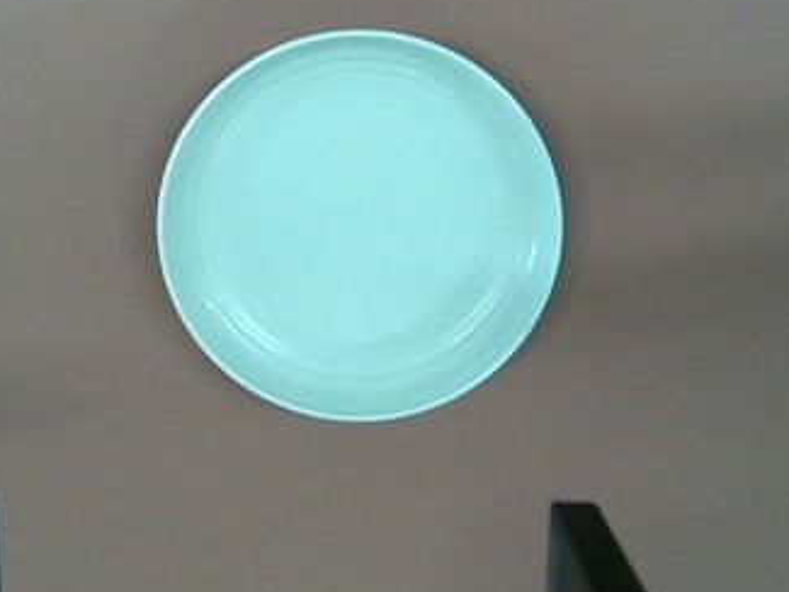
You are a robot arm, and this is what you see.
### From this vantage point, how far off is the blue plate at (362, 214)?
481 mm.

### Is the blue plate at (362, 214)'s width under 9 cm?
No.

